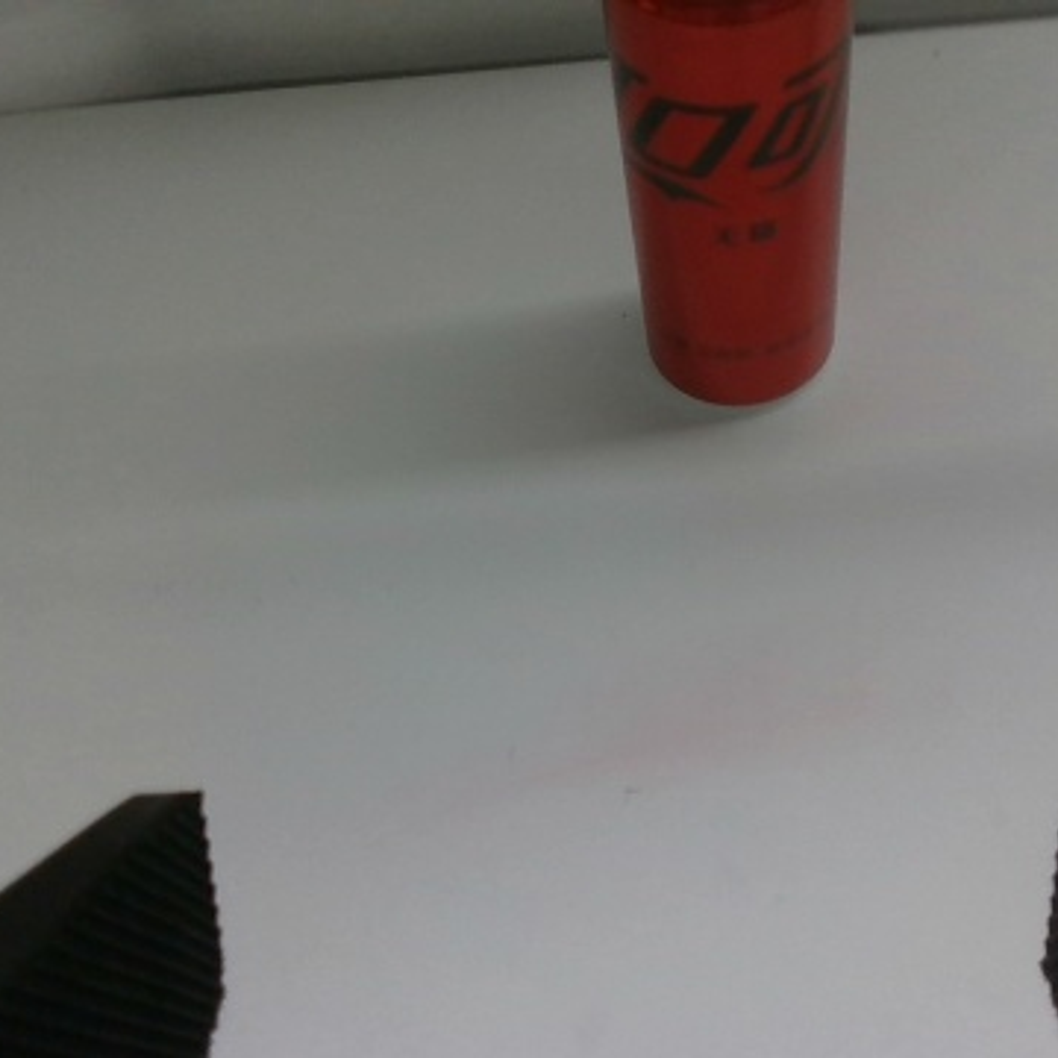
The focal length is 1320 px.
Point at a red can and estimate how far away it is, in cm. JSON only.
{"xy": [730, 69], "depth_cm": 28.5}
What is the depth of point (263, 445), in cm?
40.9
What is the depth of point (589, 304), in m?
0.425
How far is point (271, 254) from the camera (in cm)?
45.6
